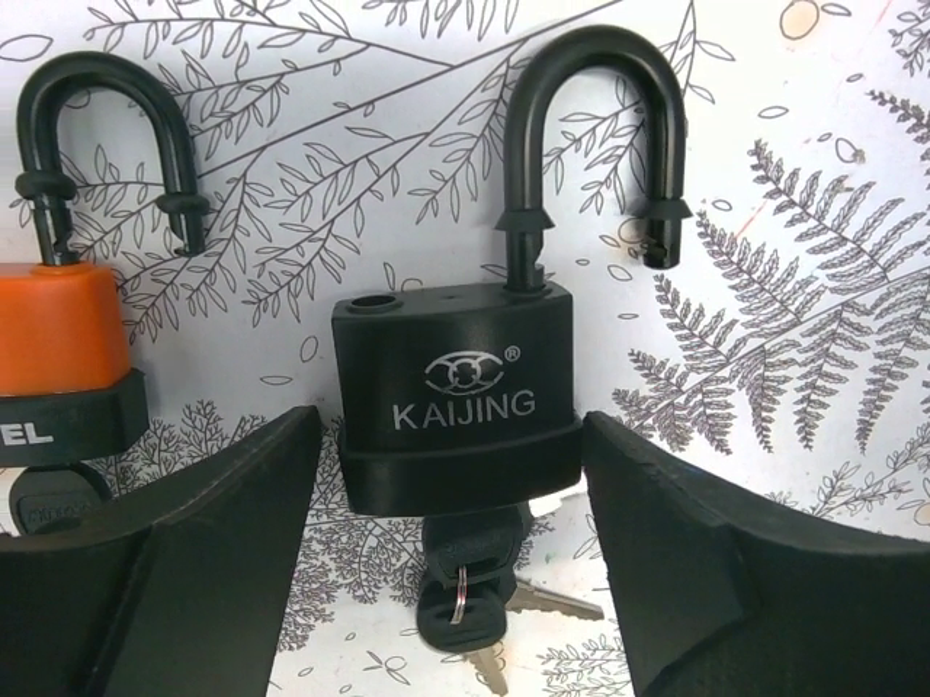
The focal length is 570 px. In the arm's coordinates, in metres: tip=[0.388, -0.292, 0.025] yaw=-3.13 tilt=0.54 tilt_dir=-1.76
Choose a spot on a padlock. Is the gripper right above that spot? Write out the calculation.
Padlock: at (457, 373)
Going straight down, the gripper lands at: (448, 422)
Gap right in the image ~ -0.001 m
Gap up in the image ~ 0.024 m
Image right, in the arm's axes = (cos(yaw), sin(yaw)) = (cos(-3.13), sin(-3.13)) = (-1.000, -0.012)
Image up, in the arm's axes = (-sin(yaw), cos(yaw)) = (0.012, -1.000)
Move = gap right * image right + gap up * image up = -0.001 * (-1.000, -0.012) + 0.024 * (0.012, -1.000) = (0.001, -0.024) m
Target = tip + move = (0.388, -0.292) + (0.001, -0.024) = (0.389, -0.316) m
Length of the move = sqrt(0.001**2 + (-0.024)**2) = 0.024 m
Lined up (within 0.02 m)? 0.024 >= 0.02, so no
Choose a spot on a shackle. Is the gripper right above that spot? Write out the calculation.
Shackle: at (69, 73)
Going straight down, the gripper lands at: (448, 422)
Gap right in the image ~ -0.076 m
Gap up in the image ~ 0.082 m
Image right, in the arm's axes = (cos(yaw), sin(yaw)) = (cos(-3.13), sin(-3.13)) = (-1.000, -0.012)
Image up, in the arm's axes = (-sin(yaw), cos(yaw)) = (0.012, -1.000)
Move = gap right * image right + gap up * image up = -0.076 * (-1.000, -0.012) + 0.082 * (0.012, -1.000) = (0.077, -0.081) m
Target = tip + move = (0.388, -0.292) + (0.077, -0.081) = (0.465, -0.373) m
Length of the move = sqrt(0.077**2 + (-0.081)**2) = 0.112 m
Lined up (within 0.02 m)? 0.112 >= 0.02, so no
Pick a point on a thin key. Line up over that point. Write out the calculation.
Thin key: at (531, 596)
Going straight down, the gripper lands at: (448, 422)
Gap right in the image ~ 0.026 m
Gap up in the image ~ -0.065 m
Image right, in the arm's axes = (cos(yaw), sin(yaw)) = (cos(-3.13), sin(-3.13)) = (-1.000, -0.012)
Image up, in the arm's axes = (-sin(yaw), cos(yaw)) = (0.012, -1.000)
Move = gap right * image right + gap up * image up = 0.026 * (-1.000, -0.012) + (-0.065) * (0.012, -1.000) = (-0.027, 0.065) m
Target = tip + move = (0.388, -0.292) + (-0.027, 0.065) = (0.361, -0.227) m
Length of the move = sqrt((-0.027)**2 + 0.065**2) = 0.070 m
Lined up before moving (within 0.02 m)? 0.070 >= 0.02, so no
